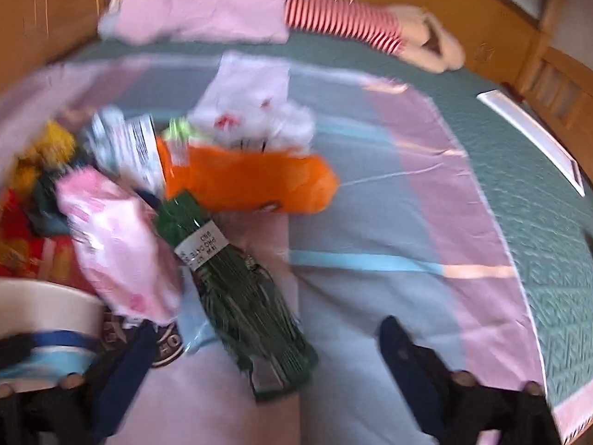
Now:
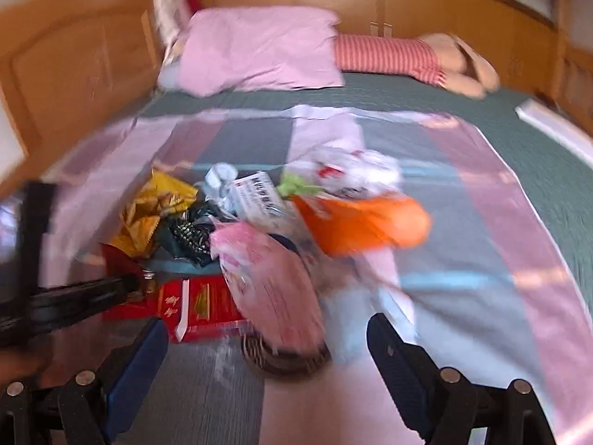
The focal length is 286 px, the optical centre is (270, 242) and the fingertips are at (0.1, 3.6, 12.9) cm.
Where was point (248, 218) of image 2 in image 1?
[120, 170]
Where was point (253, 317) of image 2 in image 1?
[99, 281]
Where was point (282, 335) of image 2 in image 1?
[127, 304]
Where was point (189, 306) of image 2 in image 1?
[51, 268]
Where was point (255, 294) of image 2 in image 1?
[97, 253]
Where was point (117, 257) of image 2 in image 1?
[5, 214]
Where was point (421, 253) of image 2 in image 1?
[327, 226]
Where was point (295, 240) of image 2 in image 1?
[161, 196]
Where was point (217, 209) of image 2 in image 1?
[93, 160]
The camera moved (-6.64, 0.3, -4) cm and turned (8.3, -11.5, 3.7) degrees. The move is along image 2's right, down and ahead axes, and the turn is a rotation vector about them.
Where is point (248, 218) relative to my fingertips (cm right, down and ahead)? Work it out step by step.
Same point in image 1: (120, 170)
Lens distortion: too large to triangulate
Estimated depth ≈ 29.2 cm
Right of the camera = (x − centre x) × depth ÷ focal length = (248 − 270) × 29.2 ÷ 286 = -2.2 cm
Down from the camera = (y − centre y) × depth ÷ focal length = (218 − 242) × 29.2 ÷ 286 = -2.5 cm
From the fingertips = (right, down, depth) − fingertips = (-2.2, -2.5, 29.2) − (0.1, 3.6, 12.9) = (-2.3, -6.1, 16.3) cm
Is that point where the fingertips would close? no
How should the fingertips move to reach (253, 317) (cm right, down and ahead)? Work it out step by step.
Same point in image 1: (99, 281)
Lens distortion: too large to triangulate
Estimated depth ≈ 22.0 cm
Right of the camera ≈ -1.4 cm
Down from the camera ≈ 5.9 cm
From the fingertips = (right, down, depth) − fingertips = (-1.4, 5.9, 22.0) − (0.1, 3.6, 12.9) = (-1.5, 2.3, 9.1) cm
Is that point where the fingertips would close? no
